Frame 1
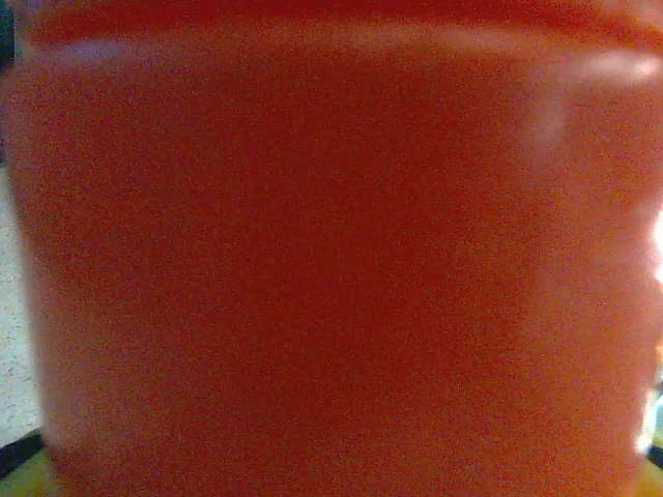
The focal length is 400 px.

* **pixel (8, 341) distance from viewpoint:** 14 inches
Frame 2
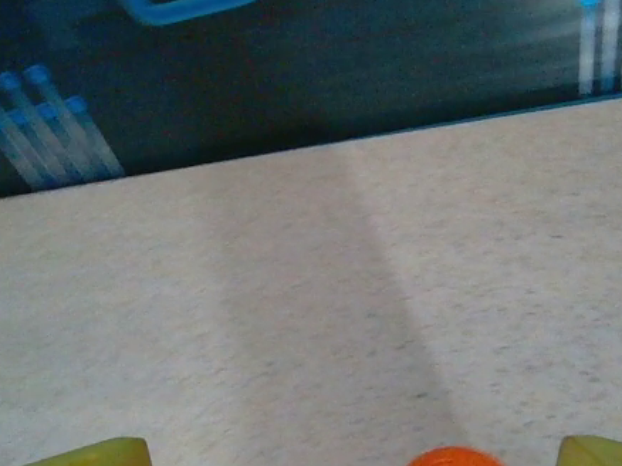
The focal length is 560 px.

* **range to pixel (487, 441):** 12 inches
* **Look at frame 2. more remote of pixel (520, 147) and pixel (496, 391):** pixel (520, 147)
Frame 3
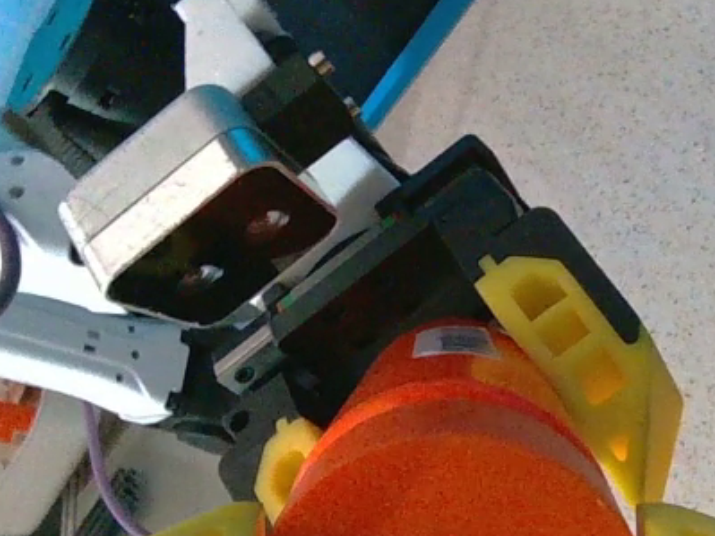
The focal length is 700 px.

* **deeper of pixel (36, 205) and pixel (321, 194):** pixel (36, 205)
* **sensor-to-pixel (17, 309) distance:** 18 inches
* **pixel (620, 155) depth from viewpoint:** 18 inches
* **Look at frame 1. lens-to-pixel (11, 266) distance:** 17 inches
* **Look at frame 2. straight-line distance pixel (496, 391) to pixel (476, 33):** 13 inches
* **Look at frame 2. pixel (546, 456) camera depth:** 11 inches
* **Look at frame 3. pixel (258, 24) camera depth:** 6 inches
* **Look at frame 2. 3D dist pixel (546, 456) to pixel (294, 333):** 7 inches
